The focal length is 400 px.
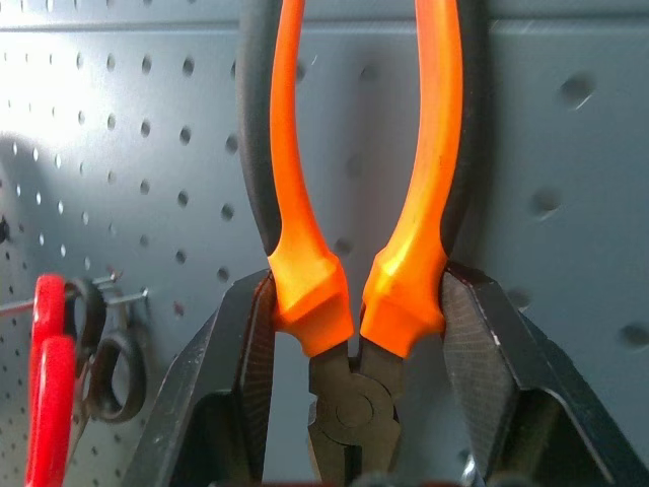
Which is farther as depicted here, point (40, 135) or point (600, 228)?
point (40, 135)

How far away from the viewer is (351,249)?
0.393 ft

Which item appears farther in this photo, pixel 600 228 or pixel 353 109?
pixel 353 109

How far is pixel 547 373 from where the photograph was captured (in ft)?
0.207

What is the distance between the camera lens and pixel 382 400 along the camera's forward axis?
0.092 m

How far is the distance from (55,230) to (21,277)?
6.3cm

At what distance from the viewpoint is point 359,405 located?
0.093 meters

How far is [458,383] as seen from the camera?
8.3 centimetres

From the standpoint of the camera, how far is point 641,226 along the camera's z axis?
8.7cm

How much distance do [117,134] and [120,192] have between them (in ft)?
0.083

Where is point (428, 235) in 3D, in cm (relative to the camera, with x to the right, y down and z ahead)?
(2.3, -0.1, 8.4)

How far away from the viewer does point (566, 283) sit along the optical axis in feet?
0.314

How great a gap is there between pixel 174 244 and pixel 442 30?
0.127 m

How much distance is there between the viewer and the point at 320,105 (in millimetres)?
118

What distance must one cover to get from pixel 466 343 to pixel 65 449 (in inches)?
5.91

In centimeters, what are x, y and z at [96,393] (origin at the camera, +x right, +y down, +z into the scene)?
(-9.9, 6.7, 17.6)

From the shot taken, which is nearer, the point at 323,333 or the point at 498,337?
the point at 498,337

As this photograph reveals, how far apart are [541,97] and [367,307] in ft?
0.202

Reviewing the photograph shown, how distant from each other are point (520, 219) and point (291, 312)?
0.197 feet

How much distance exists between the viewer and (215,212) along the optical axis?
0.483 feet

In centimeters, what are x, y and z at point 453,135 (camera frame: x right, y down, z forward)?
(2.8, -2.2, 8.2)

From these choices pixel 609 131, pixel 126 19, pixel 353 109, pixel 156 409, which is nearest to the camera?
pixel 156 409

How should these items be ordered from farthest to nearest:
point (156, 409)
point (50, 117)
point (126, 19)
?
point (50, 117) → point (126, 19) → point (156, 409)
